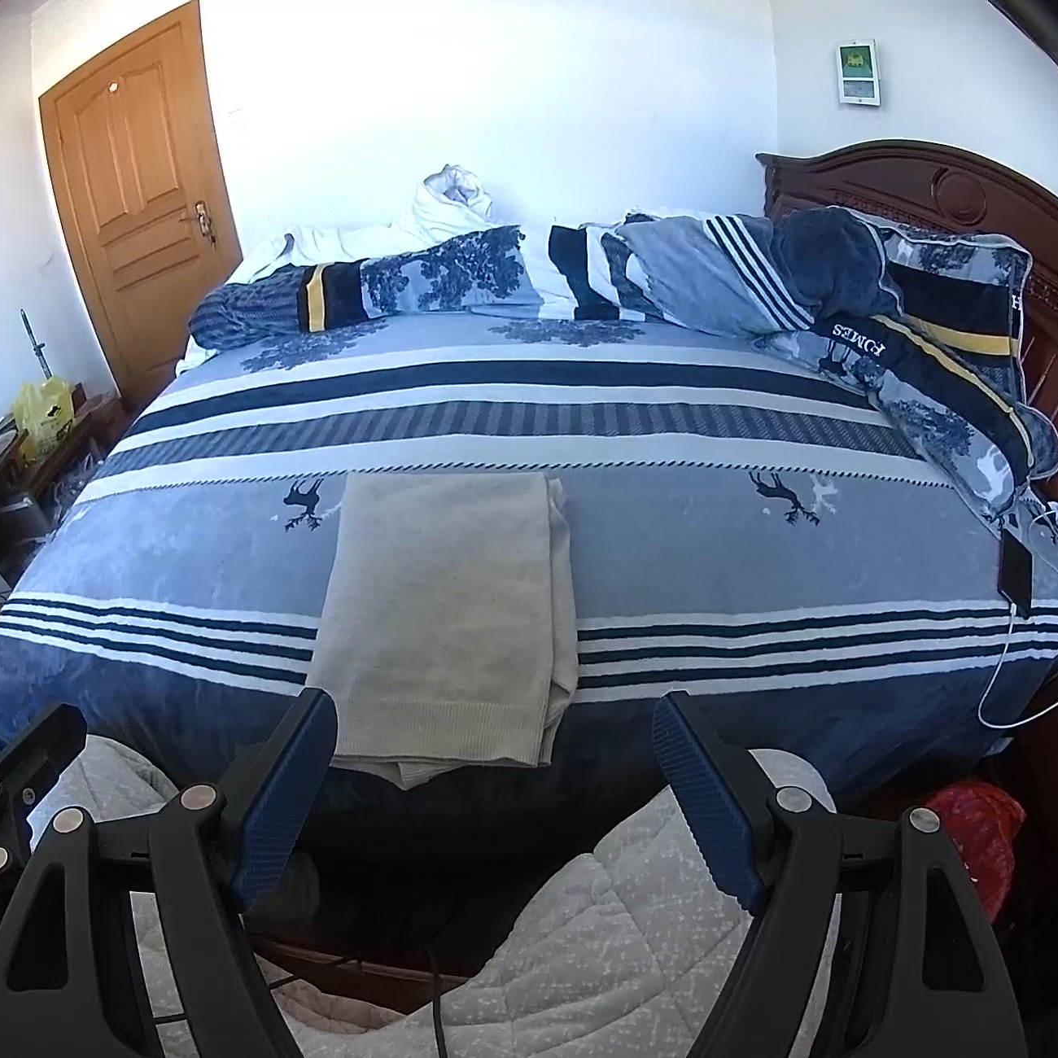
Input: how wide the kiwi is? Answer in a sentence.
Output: I can't answer that: there isn't a kiwi in the photo.
Input: Looking at the picture, what's the actual width of the beige knit garment? Answer in a sentence.
Output: For the beige knit garment, the width is 23.3 cm.
